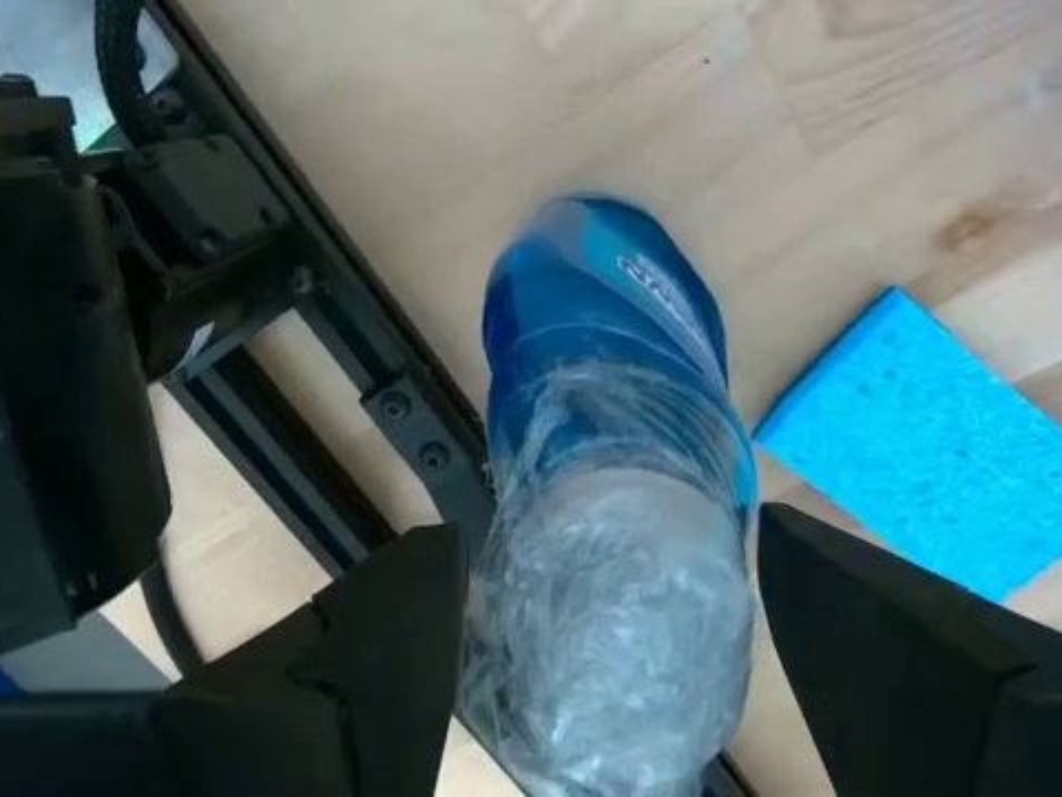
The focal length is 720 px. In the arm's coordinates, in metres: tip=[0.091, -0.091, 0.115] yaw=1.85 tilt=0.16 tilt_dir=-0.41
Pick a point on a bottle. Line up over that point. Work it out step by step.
Bottle: pixel (616, 521)
Going straight down, the gripper lands at: (605, 532)
Error right in the picture ~ 0.001 m
Error up in the picture ~ 0.007 m
Picture right, in the arm's axes = (cos(yaw), sin(yaw)) = (cos(1.85), sin(1.85)) = (-0.276, 0.961)
Picture up, in the arm's axes = (-sin(yaw), cos(yaw)) = (-0.961, -0.276)
Move = error right * picture right + error up * picture up = 0.001 * (-0.276, 0.961) + 0.007 * (-0.961, -0.276) = (-0.007, -0.001) m
Target = tip + move = (0.091, -0.091) + (-0.007, -0.001) = (0.084, -0.092) m
Length of the move = sqrt((-0.007)**2 + (-0.001)**2) = 0.007 m
Lined up to begin with (within 0.02 m)? 0.007 < 0.02, so yes
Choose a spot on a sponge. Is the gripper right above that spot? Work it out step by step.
Sponge: pixel (948, 443)
Going straight down, the gripper lands at: (605, 532)
Error right in the picture ~ 0.103 m
Error up in the picture ~ -0.042 m (measured in the arm's xy plane; from this camera angle, the point appears above the landing spot)
Picture right, in the arm's axes = (cos(yaw), sin(yaw)) = (cos(1.85), sin(1.85)) = (-0.276, 0.961)
Picture up, in the arm's axes = (-sin(yaw), cos(yaw)) = (-0.961, -0.276)
Move = error right * picture right + error up * picture up = 0.103 * (-0.276, 0.961) + (-0.042) * (-0.961, -0.276) = (0.012, 0.111) m
Target = tip + move = (0.091, -0.091) + (0.012, 0.111) = (0.103, 0.020) m
Length of the move = sqrt(0.012**2 + 0.111**2) = 0.112 m
Lined up (within 0.02 m)? 0.112 >= 0.02, so no
